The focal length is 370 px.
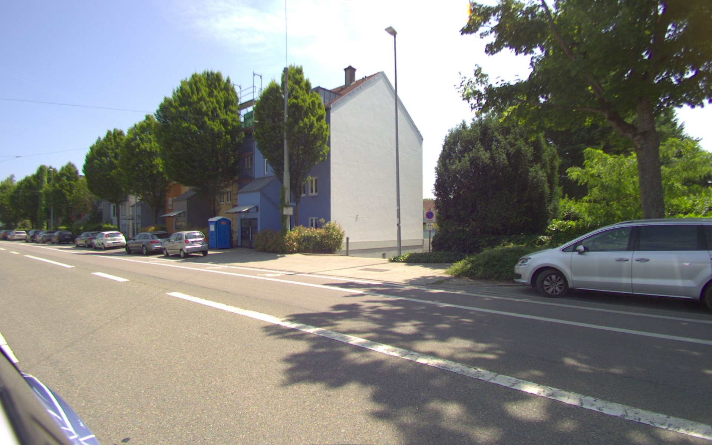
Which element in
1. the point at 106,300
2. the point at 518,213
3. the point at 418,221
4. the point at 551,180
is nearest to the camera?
the point at 106,300

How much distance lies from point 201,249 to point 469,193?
50.0 ft

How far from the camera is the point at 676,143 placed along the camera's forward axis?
1212 cm

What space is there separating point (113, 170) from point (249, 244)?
26192 mm

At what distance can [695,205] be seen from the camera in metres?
14.8

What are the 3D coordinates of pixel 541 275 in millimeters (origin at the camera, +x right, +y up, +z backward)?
(4356, -1203, -8413)

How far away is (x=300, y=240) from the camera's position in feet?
70.6

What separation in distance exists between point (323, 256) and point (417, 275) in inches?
402

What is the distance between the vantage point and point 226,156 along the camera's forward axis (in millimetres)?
27471

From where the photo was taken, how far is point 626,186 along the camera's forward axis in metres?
12.8

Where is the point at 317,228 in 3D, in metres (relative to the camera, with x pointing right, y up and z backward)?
(-2.20, -0.45, -25.00)

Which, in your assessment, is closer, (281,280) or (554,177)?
(281,280)

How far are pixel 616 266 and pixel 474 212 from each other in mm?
8585

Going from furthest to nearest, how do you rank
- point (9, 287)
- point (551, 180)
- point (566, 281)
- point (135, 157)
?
point (135, 157)
point (551, 180)
point (9, 287)
point (566, 281)

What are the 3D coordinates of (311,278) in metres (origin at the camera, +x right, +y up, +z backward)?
(-1.26, -1.79, -11.90)

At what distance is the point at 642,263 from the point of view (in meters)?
7.19

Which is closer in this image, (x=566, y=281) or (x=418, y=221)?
(x=566, y=281)

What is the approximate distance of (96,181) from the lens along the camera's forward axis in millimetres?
41419

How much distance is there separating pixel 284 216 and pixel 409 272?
1060 centimetres

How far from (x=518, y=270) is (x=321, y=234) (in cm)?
1493

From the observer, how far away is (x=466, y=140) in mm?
16095

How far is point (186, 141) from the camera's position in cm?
2624

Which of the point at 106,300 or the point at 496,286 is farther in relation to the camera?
the point at 496,286
